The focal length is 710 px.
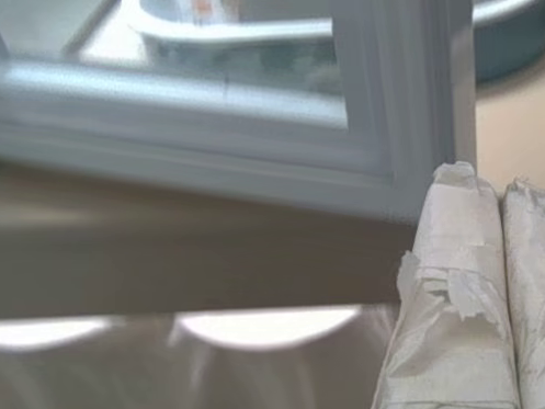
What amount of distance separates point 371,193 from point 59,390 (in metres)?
0.54

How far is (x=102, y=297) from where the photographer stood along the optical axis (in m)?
0.55

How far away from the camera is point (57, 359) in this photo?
791 millimetres

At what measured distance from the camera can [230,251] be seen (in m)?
0.49

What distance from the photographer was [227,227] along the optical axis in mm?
477

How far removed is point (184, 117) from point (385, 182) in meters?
0.13

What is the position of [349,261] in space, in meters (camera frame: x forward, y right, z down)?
(0.484, 0.052, 0.038)

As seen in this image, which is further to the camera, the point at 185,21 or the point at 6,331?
the point at 6,331

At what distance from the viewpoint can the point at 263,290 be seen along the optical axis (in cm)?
51.5

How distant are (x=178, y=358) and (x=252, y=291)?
0.895 ft

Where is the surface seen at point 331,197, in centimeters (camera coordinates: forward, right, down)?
(40.1, 3.3, -0.3)

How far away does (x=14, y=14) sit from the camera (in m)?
0.61

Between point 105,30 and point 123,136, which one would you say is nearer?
point 123,136

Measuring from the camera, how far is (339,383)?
71.6 cm

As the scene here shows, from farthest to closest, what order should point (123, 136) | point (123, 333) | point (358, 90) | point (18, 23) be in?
point (123, 333), point (18, 23), point (123, 136), point (358, 90)

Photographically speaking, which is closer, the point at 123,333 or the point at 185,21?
the point at 185,21

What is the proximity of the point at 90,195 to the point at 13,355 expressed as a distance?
0.36 m

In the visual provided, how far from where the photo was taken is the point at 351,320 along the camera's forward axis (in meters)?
0.70

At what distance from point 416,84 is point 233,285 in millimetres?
233

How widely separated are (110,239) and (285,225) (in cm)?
11.7

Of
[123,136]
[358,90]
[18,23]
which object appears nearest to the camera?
[358,90]

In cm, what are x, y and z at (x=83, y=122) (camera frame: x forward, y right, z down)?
(47.6, -11.0, -4.8)

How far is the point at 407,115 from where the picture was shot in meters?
0.35
